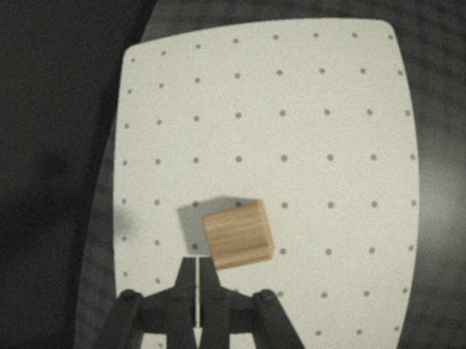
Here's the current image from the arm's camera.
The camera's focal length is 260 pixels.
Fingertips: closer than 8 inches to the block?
yes
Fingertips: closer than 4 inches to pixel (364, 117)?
no
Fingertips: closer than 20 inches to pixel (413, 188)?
yes
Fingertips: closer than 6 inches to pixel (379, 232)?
no
